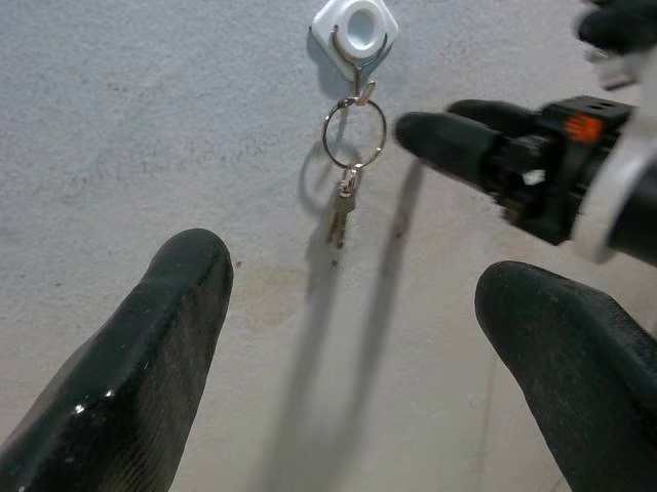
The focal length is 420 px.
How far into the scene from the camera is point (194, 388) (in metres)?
0.080

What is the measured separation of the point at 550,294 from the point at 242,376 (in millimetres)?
249

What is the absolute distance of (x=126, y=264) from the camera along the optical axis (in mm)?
227

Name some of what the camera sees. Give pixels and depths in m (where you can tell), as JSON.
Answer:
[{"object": "hook", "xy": [354, 31], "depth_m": 0.234}, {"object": "ring", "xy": [354, 134]}, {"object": "keys", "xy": [338, 210], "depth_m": 0.273}]

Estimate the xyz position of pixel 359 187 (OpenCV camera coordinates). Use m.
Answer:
(0.018, -0.038, 0.276)

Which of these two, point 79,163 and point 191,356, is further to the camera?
point 79,163

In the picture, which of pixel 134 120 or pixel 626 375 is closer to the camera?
pixel 626 375

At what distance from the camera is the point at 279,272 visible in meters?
0.273

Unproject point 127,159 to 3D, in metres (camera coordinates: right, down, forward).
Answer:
(-0.103, -0.043, 0.210)

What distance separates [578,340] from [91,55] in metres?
0.217

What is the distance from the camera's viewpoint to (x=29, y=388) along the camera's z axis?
0.225 meters

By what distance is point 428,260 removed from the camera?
330 mm

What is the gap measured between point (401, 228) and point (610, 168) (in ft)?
0.520

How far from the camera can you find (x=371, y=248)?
0.985 feet

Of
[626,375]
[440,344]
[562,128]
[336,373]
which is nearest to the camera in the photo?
[626,375]

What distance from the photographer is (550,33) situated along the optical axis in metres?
0.300

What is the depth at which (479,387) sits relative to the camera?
16.87 inches

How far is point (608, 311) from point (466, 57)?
250mm
